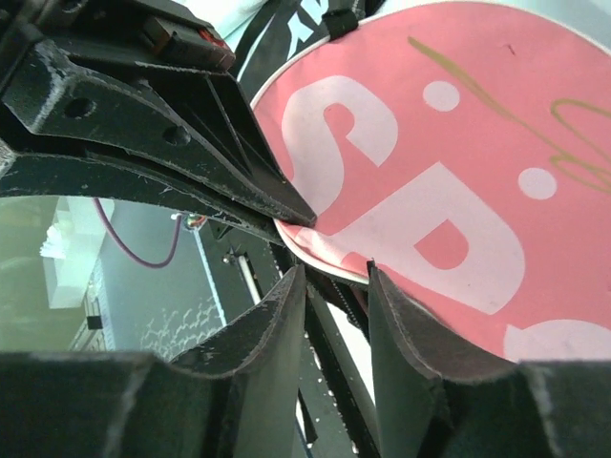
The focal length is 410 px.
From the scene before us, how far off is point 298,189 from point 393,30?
124 millimetres

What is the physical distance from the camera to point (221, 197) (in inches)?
6.85

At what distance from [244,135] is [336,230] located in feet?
0.205

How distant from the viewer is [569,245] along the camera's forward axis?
0.626 ft

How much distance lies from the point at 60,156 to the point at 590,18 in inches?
12.70

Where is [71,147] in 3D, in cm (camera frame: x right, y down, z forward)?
(-7.1, -2.5, 13.2)

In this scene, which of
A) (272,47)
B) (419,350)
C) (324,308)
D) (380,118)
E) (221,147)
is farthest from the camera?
(272,47)

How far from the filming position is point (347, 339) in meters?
0.392

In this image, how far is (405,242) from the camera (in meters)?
0.194

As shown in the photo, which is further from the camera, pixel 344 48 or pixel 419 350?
pixel 344 48

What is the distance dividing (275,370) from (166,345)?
2.038 ft

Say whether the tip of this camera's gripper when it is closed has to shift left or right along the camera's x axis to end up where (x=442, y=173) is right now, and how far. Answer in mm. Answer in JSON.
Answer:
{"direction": "right", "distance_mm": 61}

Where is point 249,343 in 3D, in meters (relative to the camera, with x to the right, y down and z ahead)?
(-0.011, 0.023, 0.083)

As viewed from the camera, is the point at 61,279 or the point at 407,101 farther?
the point at 61,279

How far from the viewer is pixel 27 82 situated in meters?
0.109

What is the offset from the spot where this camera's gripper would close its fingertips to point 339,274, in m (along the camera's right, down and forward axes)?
(0.003, 0.002, 0.027)

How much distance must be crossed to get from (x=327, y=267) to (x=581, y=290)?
0.120m

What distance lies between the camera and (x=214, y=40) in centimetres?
17.7

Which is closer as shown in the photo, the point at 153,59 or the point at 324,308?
the point at 153,59

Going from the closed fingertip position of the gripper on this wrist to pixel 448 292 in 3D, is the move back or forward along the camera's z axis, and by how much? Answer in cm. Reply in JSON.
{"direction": "forward", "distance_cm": 3.3}

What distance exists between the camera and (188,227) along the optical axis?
62.7 centimetres

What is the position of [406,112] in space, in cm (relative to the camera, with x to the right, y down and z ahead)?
(5.7, -6.6, 22.7)

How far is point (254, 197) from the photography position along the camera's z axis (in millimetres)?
174

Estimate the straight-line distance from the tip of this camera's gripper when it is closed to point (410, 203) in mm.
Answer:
75

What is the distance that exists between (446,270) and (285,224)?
0.078 meters

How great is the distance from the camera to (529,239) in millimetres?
193

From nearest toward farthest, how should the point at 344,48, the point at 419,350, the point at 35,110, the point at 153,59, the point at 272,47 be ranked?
1. the point at 419,350
2. the point at 35,110
3. the point at 153,59
4. the point at 344,48
5. the point at 272,47
